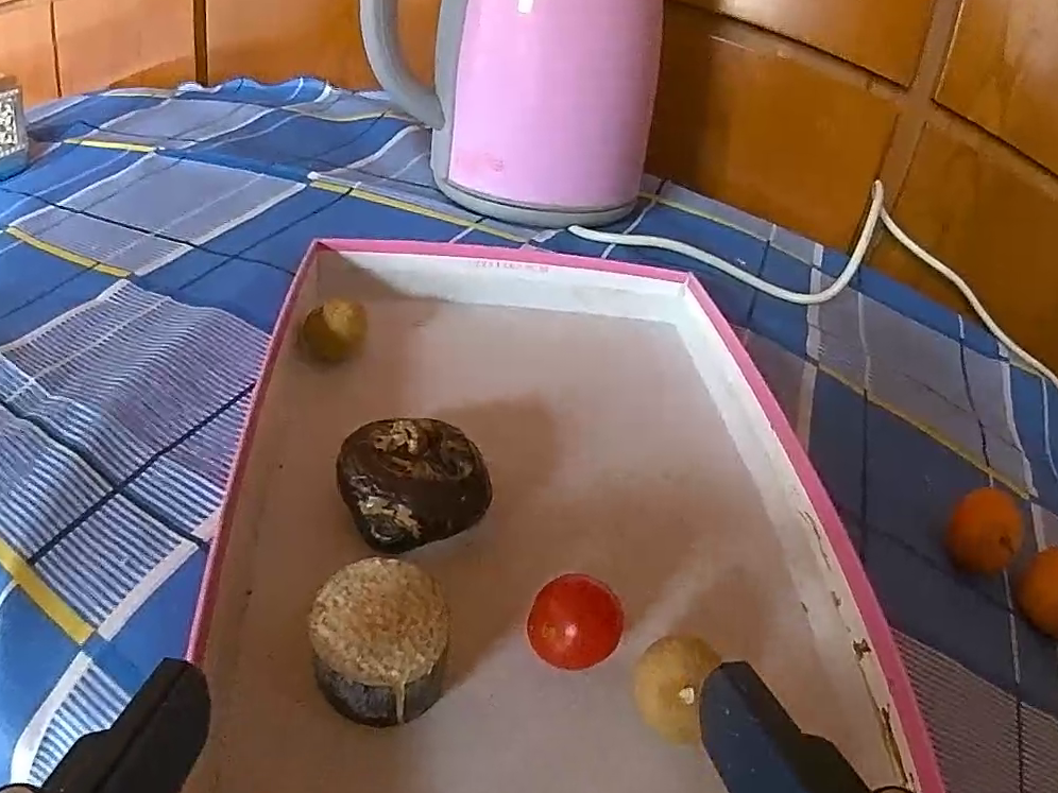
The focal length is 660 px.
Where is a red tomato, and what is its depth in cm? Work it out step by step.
Position in the image: (573, 628)
Endpoints: (553, 666), (597, 579)
Size in the image = √((597 − 553)² + (666 − 579)²) = 97 px
Physical size ≈ 2.6 cm
Depth = focal length × physical size ÷ size in the image = 660 × 2.6 ÷ 97 = 17.7 cm
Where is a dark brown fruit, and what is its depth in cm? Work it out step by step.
Position in the image: (413, 480)
Endpoints: (344, 500), (482, 456)
Size in the image = √((482 − 344)² + (500 − 456)²) = 145 px
Physical size ≈ 4.5 cm
Depth = focal length × physical size ÷ size in the image = 660 × 4.5 ÷ 145 = 20.5 cm
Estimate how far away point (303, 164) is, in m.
0.45
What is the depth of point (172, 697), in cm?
9.1
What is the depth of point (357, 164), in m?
0.45
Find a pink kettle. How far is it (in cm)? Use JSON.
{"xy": [538, 110], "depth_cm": 34.0}
